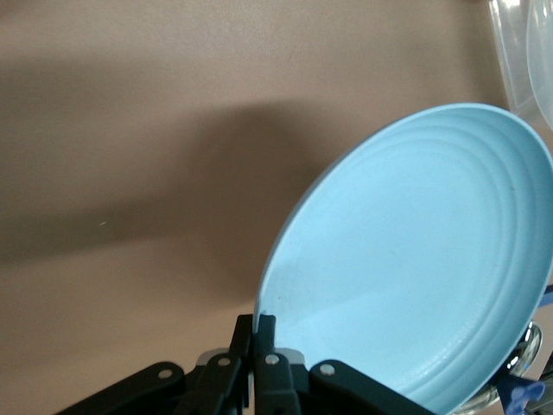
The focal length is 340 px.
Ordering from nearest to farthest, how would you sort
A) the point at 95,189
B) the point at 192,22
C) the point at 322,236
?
the point at 322,236
the point at 192,22
the point at 95,189

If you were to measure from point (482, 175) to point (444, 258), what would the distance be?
5.1 centimetres

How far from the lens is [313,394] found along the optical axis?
0.107 m

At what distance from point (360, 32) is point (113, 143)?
22.3 centimetres

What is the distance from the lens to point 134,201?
0.924 ft

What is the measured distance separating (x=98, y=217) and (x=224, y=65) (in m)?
0.162

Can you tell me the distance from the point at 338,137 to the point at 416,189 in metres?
0.160

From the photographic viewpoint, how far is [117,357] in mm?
342

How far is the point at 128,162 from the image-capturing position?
0.267 m

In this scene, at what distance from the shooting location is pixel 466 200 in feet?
0.610

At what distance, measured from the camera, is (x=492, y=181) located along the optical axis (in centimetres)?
18.3

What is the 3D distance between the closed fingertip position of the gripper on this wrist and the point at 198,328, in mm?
222

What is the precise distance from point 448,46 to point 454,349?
0.272 m

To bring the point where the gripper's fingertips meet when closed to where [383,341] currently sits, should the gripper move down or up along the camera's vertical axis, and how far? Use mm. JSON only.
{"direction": "down", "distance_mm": 21}

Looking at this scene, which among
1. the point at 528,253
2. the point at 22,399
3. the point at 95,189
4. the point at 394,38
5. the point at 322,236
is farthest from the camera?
the point at 22,399

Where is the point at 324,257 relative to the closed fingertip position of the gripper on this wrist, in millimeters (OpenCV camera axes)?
(33, -36, 0)

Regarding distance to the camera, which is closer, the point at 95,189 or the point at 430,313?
the point at 430,313

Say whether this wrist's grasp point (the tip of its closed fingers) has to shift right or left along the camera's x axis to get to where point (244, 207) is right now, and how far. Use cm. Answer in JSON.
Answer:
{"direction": "left", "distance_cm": 2.2}

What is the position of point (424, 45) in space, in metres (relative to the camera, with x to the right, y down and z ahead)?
(0.136, -0.152, 0.309)

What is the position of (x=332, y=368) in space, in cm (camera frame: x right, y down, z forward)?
(1.7, 5.2, 10.8)

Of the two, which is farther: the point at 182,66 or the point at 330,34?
the point at 330,34

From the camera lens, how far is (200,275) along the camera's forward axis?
333 millimetres

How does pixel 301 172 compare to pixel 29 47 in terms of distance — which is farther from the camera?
pixel 301 172

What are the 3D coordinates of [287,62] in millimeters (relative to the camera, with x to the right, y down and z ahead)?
(7, -121, 275)

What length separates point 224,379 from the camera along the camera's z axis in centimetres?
10.5

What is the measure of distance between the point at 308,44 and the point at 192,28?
0.094 meters

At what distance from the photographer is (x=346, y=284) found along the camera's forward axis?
0.176 m
